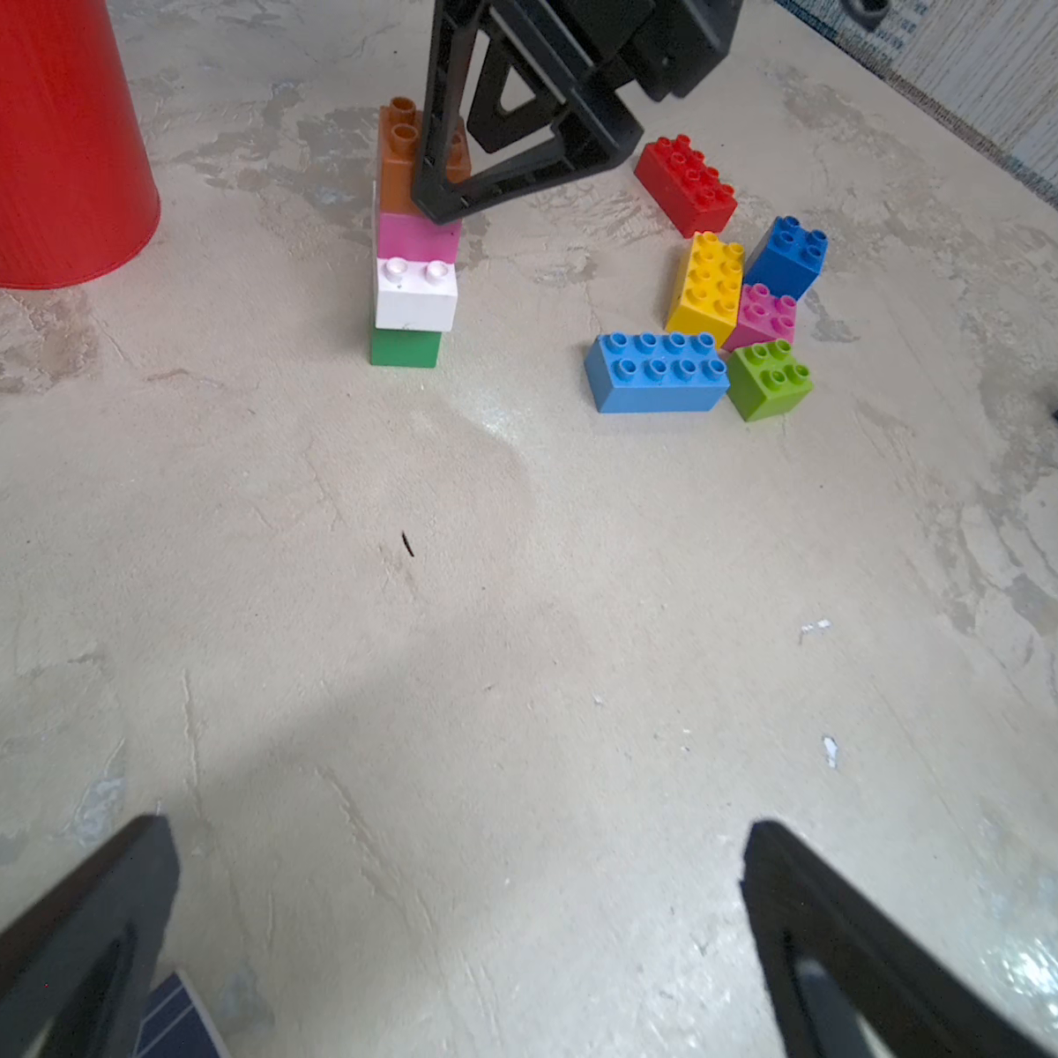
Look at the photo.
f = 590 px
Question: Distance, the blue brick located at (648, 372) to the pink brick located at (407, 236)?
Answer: Estimated: 13 cm.

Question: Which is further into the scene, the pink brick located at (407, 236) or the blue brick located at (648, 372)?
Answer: That's the blue brick.

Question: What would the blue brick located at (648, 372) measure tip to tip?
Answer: 7 cm, roughly.

